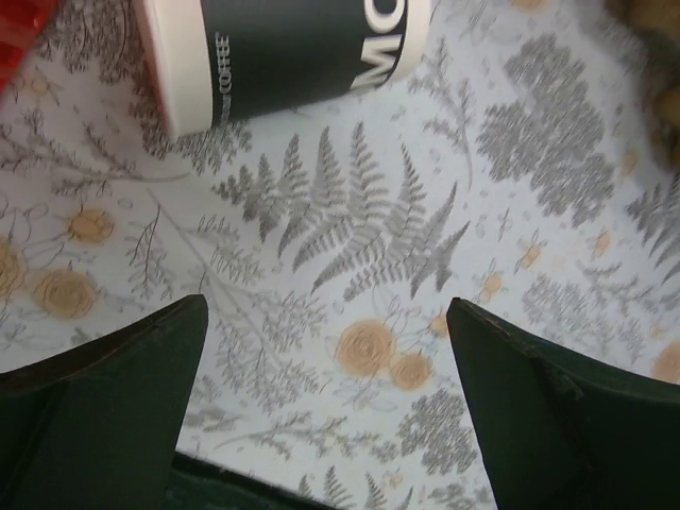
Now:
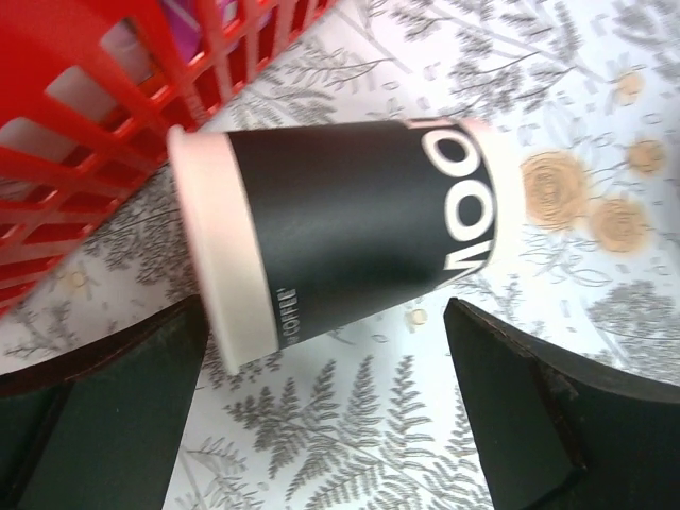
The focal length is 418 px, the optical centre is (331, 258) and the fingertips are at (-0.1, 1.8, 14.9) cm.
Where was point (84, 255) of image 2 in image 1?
[39, 59]
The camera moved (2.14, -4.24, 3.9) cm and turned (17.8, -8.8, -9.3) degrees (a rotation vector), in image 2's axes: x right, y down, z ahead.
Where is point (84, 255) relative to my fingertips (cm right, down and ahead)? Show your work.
In image 1: (39, 59)
Lens distortion: small
With the camera's turn undone = (39, 59) rotated by (-17.8, 8.8, 9.3) degrees = (168, 179)
Disparity in x = 168 - 84 = 84 px
Pixels from centre = 168 - 331 = -163 px
Depth = (focal length * move right - pixels from centre * move ahead) / disparity = (418 * 2.14 - (-163) * 3.9) / 84 = (894.52 - (-635.7)) / 84 = 1530.22 / 84 = 18.2 cm
Right of the camera = (x - centre x) * depth / focal length = (84 - 331) * 18.2 / 418 = -10.8 cm
Down from the camera = (y - centre y) * depth / focal length = (255 - 258) * 18.2 / 418 = -0.1 cm
From the fingertips = (right, down, depth) - fingertips = (-10.8, -0.1, 18.2) - (-0.1, 1.8, 14.9) = (-10.7, -1.9, 3.3) cm
Between the fingers? no
